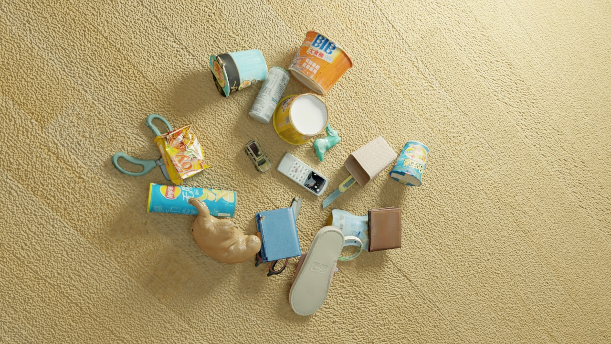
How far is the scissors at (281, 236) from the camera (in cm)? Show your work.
Opposite edges: (297, 197), (268, 276)
True span parallel to the image plane ≈ 22.7 cm
Span in pixels = sqrt((297 - 268)^2 + (276 - 197)^2) = 84 px
Focal length ≈ 440 px
Distance = focal length * true span / span in pixels = 440 * 22.7 / 84 = 118.9 cm
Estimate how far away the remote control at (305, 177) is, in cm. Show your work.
Opposite edges: (281, 159), (325, 189)
True span parallel to the image plane ≈ 14.6 cm
Span in pixels = sqrt((325 - 281)^2 + (189 - 159)^2) = 53 px
Distance = focal length * true span / span in pixels = 440 * 14.6 / 53 = 121.2 cm
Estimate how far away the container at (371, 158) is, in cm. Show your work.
Opposite edges: (350, 175), (388, 144)
True span parallel to the image plane ≈ 13.5 cm
Span in pixels = sqrt((388 - 350)^2 + (175 - 144)^2) = 49 px
Distance = focal length * true span / span in pixels = 440 * 13.5 / 49 = 121.2 cm
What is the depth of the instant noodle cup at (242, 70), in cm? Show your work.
Opposite edges: (212, 77), (266, 63)
True span parallel to the image plane ≈ 14.0 cm
Span in pixels = sqrt((266 - 212)^2 + (77 - 63)^2) = 56 px
Distance = focal length * true span / span in pixels = 440 * 14.0 / 56 = 110.0 cm
